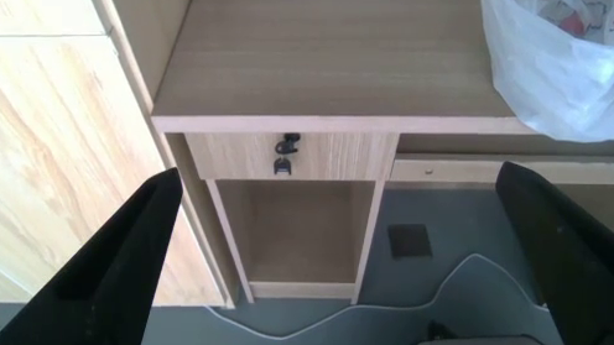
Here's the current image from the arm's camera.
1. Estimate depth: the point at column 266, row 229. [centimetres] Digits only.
104.5
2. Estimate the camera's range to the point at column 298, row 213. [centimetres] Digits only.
107.9
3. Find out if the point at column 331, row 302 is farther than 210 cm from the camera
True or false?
False
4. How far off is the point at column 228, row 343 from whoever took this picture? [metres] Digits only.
0.985
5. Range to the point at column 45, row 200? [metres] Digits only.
0.624
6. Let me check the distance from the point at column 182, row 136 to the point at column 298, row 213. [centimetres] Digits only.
54.6
